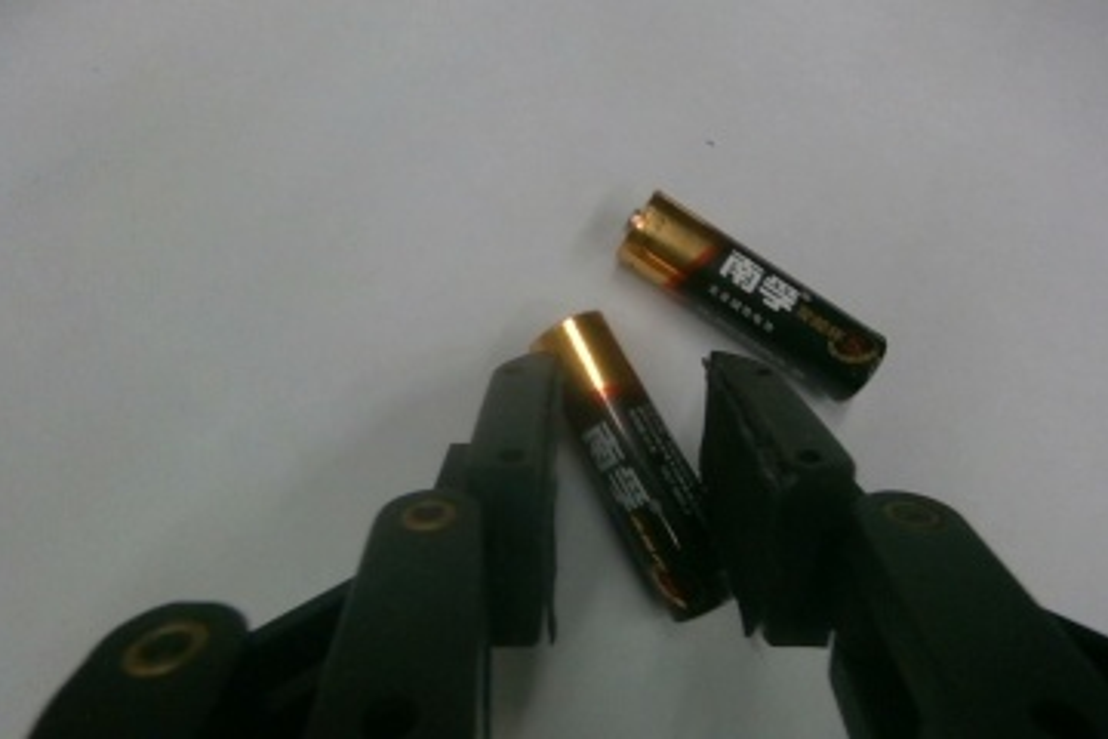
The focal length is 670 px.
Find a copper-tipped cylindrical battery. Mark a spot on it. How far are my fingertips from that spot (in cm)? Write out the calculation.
Where the fingertips would meet: at (626, 407), depth ≈ 11.2 cm
Copper-tipped cylindrical battery: at (644, 478), depth ≈ 9.2 cm
Forward = object depth - fingertip depth = 9.2 - 11.2 = -2.0 cm
Right of the fingertips ≈ 0.1 cm
Down from the fingertips ≈ 0.9 cm
Distance = sqrt(forward^2 + right^2 + down^2) = sqrt((-2.0)^2 + 0.1^2 + 0.9^2) = 2.2 cm
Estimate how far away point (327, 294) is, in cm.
11.4
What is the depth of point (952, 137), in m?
0.152
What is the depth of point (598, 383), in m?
0.100
